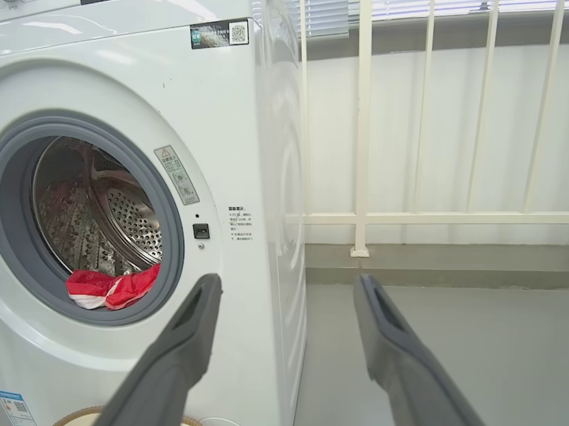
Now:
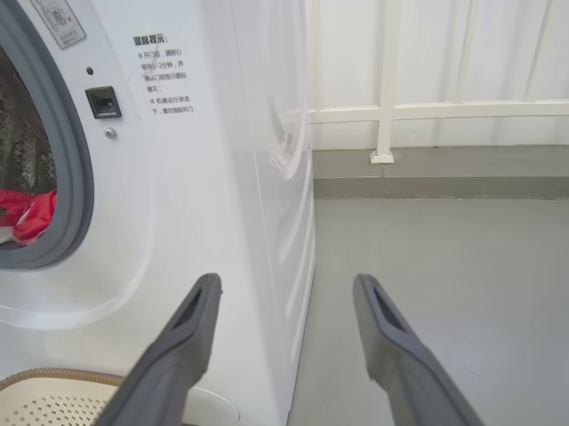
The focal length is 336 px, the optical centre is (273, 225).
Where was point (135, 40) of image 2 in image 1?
[229, 208]
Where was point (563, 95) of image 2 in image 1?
[497, 208]
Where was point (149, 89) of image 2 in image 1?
[231, 228]
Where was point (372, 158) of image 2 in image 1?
[352, 253]
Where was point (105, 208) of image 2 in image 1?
[184, 287]
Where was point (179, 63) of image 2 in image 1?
[249, 219]
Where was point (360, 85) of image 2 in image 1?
[341, 197]
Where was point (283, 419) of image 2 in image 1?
out of view
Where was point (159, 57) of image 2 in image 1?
[240, 216]
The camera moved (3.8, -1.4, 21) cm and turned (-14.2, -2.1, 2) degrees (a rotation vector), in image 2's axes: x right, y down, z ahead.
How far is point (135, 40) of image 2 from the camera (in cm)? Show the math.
In image 1: (229, 208)
Lens distortion: small
With the camera's turn undone = (229, 208) rotated by (14.2, 2.1, -2) degrees = (238, 123)
Parallax in x = 238 - 135 = 103 px
Pixels from centre = 238 - 273 = -35 px
Depth = (focal length * move right - pixels from centre * move ahead) / parallax = (336 * 3.8 - (-35) * 21) / 103 = (1276.8 - (-735)) / 103 = 2011.8 / 103 = 19.5 cm
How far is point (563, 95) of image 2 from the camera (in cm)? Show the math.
In image 1: (497, 208)
Lens distortion: too large to triangulate
Depth by eye: about 88.5 cm
